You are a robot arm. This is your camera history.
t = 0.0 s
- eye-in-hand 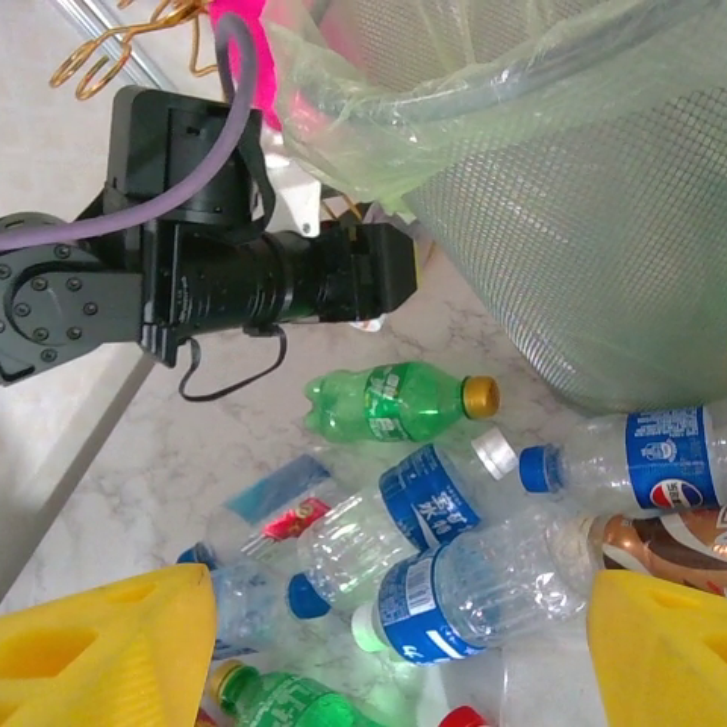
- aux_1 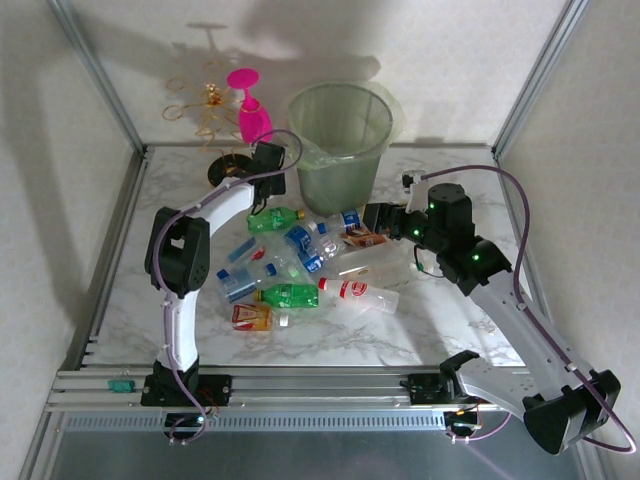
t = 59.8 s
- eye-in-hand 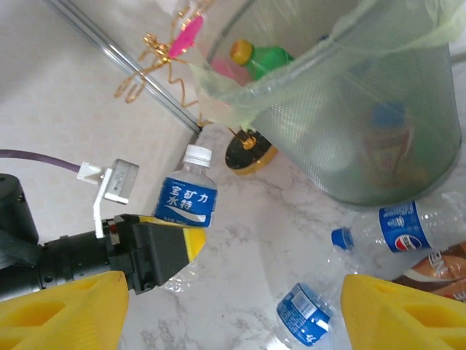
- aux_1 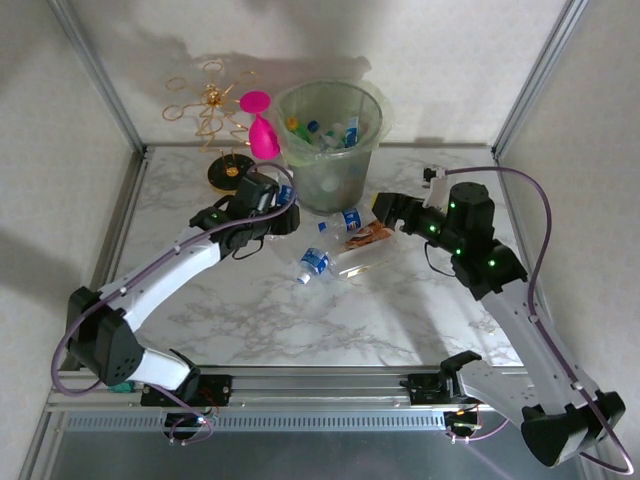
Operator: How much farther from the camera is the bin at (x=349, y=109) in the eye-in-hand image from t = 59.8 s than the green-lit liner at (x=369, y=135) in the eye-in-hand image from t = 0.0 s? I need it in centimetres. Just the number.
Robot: 4.1
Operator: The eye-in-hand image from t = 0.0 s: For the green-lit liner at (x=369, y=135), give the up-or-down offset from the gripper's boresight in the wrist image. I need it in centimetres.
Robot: 5.8 up
